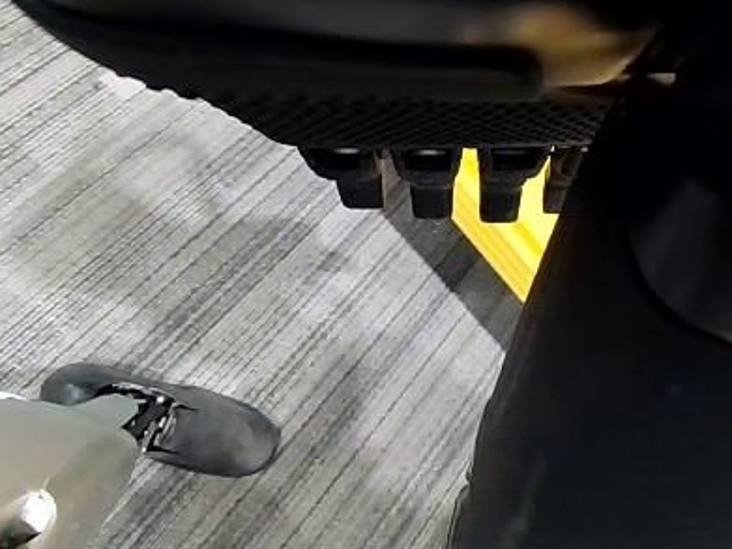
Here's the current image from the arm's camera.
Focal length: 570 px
Find the depth of the point at (386, 283).
1: 0.610m
2: 1.071m
1: 0.610m
I'm trying to tell which is farther from the camera, the point at (395, 117) or the point at (219, 280).
1: the point at (219, 280)
2: the point at (395, 117)
1: the point at (219, 280)
How far into the scene is the point at (242, 476), counting from the camera?
1: 2.141m
2: 0.547m
3: 1.082m
2: 0.547m
Find which of the point at (171, 237) and the point at (598, 90) lies farther from the camera.
1: the point at (171, 237)
2: the point at (598, 90)
1: the point at (171, 237)
distance camera the point at (491, 0)
1: 0.047m
2: 0.072m
1: 0.047m
How far does the point at (242, 476) sit from the point at (491, 0)?
1: 0.261m
2: 0.553m
2: 0.553m
